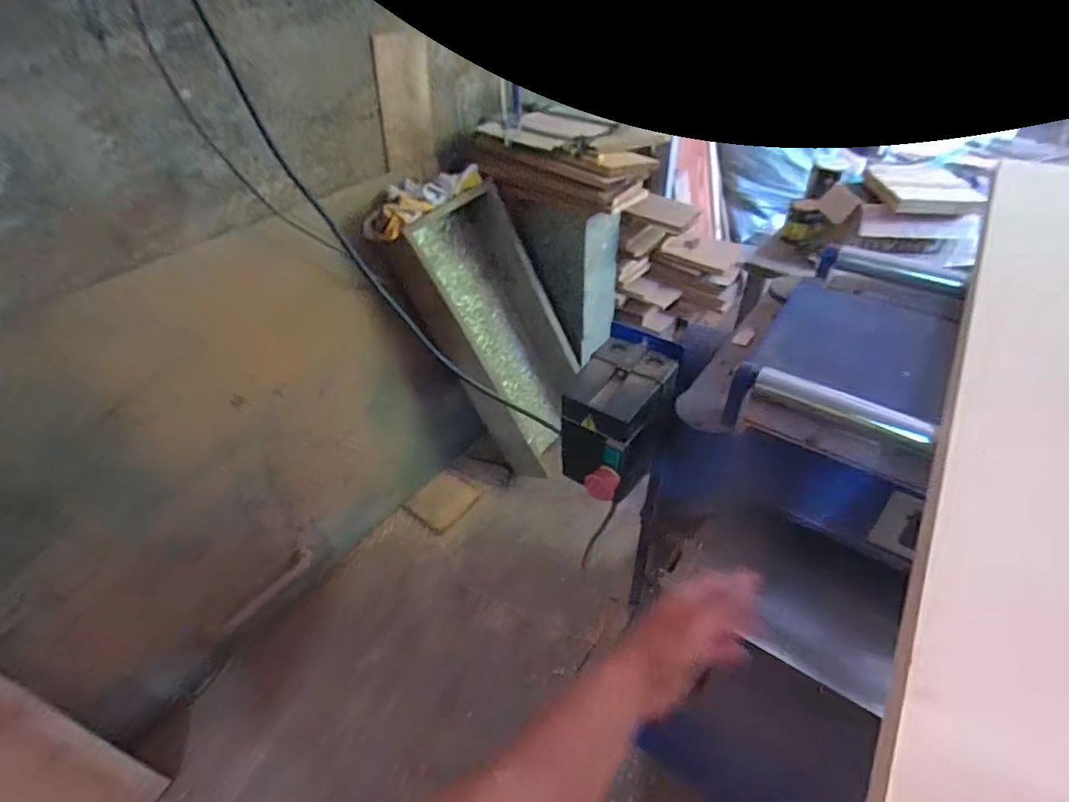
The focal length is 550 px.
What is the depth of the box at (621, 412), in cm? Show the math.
Edge pixels: (652, 333), (590, 494)
True size ≈ 21.5 cm
Apparent size = √((652 − 590)² + (494 − 333)²) = 173 px
Distance from the camera = focal length × true size / apparent size = 550 × 21.5 / 173 = 68.4 cm
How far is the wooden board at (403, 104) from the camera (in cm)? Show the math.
Edge pixels: (398, 31), (410, 177)
True size ≈ 38.3 cm
Apparent size = √((410 − 398)² + (177 − 31)²) = 146 px
Distance from the camera = focal length × true size / apparent size = 550 × 38.3 / 146 = 144.3 cm
